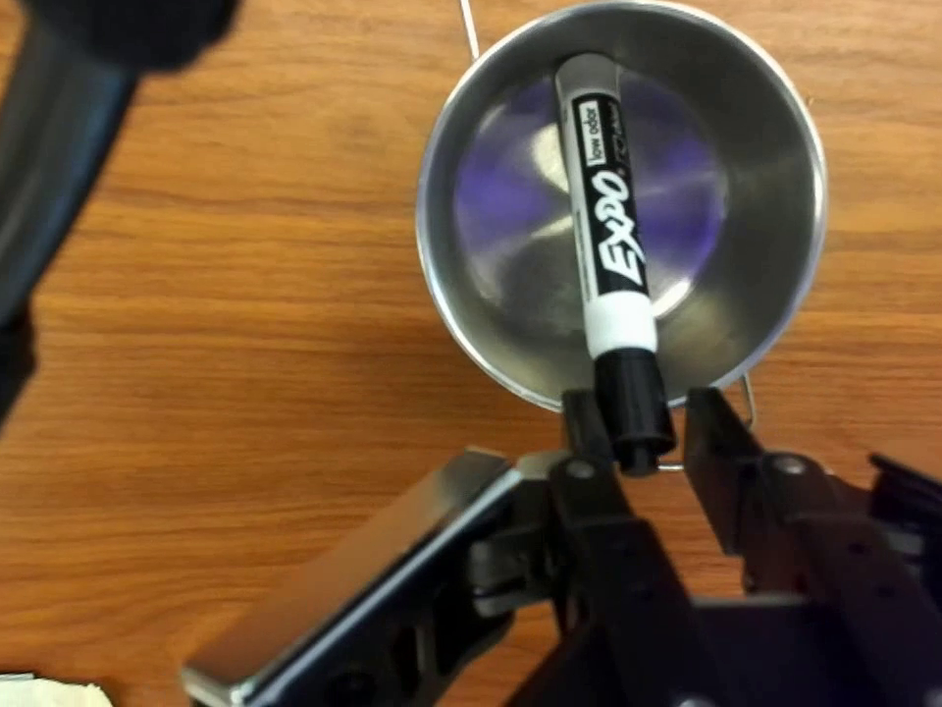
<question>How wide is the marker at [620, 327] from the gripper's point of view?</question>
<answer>Around 0.6 in.</answer>
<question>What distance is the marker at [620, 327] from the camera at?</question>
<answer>Around 6.7 in.</answer>
